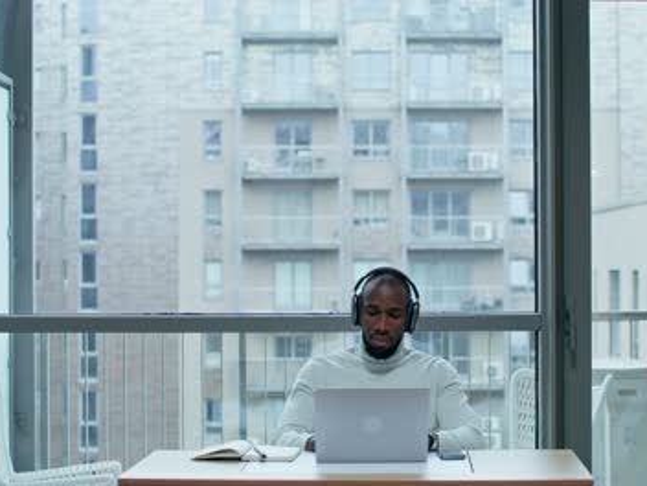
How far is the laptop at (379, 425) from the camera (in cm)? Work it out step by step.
Edge pixels: (313, 425), (431, 425)
Real span: about 29.3 cm
Apparent span = 431 - 313 = 118 px
Focal length: about 1150 px
Depth = focal length * real span / apparent span = 1150 * 29.3 / 118 = 285.6 cm
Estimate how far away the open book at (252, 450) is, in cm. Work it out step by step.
Edge pixels: (197, 452), (301, 451)
Real span: about 26.9 cm
Apparent span = sqrt((301 - 197)^2 + (452 - 451)^2) = 104 px
Depth = focal length * real span / apparent span = 1150 * 26.9 / 104 = 297.5 cm
